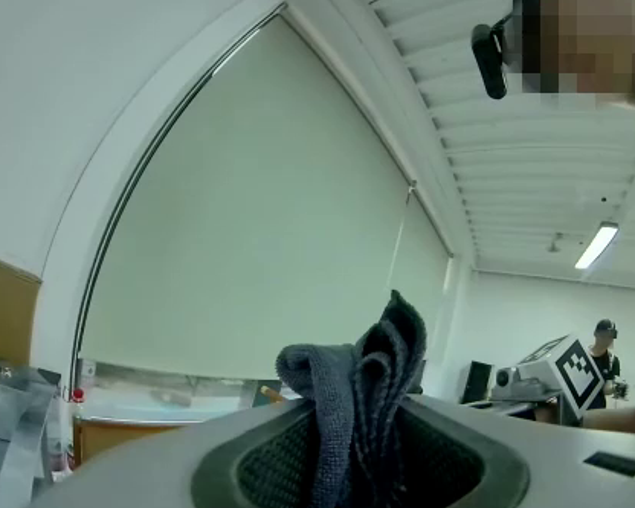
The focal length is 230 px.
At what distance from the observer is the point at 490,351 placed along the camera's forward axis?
8.610 ft

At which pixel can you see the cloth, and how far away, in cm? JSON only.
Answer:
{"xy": [356, 401], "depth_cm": 8.2}

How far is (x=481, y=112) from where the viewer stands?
1457 mm

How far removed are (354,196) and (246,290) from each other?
96.5cm

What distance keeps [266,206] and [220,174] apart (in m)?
0.25

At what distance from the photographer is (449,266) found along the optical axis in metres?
3.17

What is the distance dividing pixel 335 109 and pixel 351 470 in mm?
1713

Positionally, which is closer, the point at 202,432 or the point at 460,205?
the point at 202,432

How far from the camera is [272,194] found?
112.6 centimetres

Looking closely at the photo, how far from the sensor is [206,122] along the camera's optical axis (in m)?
0.89

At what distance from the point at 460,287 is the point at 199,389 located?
3.46m

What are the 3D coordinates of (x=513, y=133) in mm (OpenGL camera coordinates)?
(1590, 1087, -1431)

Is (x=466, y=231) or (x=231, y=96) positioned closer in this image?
(x=231, y=96)

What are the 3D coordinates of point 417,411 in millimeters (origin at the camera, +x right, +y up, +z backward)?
(40, -65, -75)

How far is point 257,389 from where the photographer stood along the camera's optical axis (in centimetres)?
121.2

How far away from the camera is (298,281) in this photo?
1.23 m

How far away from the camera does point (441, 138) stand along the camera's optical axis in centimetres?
190.3

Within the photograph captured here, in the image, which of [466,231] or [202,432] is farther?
[466,231]
